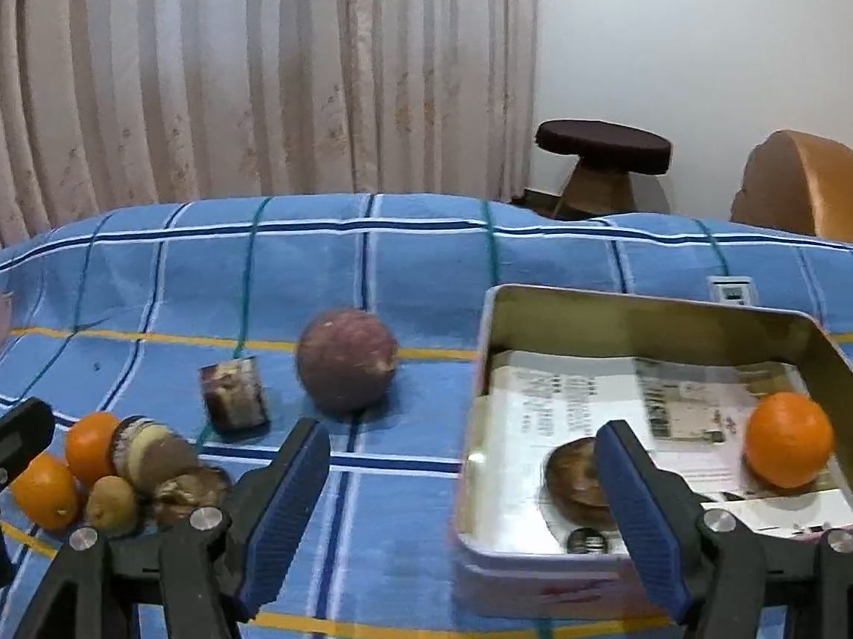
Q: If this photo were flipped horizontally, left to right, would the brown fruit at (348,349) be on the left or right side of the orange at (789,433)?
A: right
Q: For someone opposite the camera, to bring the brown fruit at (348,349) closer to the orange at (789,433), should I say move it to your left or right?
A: left
